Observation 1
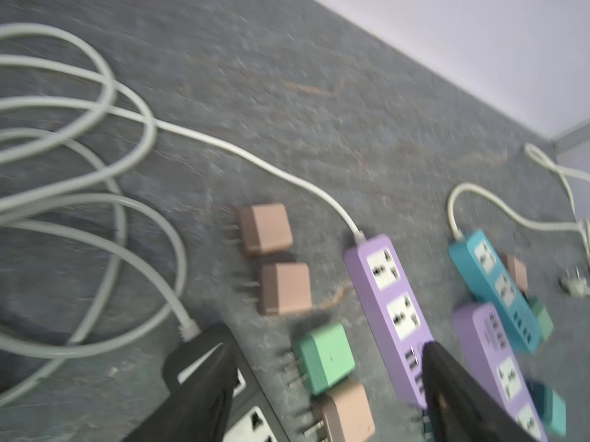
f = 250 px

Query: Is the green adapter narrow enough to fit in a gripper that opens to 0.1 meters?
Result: yep
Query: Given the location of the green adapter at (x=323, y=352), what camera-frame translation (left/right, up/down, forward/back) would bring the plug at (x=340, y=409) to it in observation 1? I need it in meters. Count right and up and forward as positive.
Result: -0.014, +0.041, +0.008
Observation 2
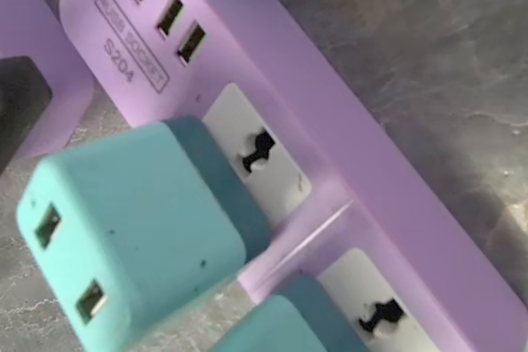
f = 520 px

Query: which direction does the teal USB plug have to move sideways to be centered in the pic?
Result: right
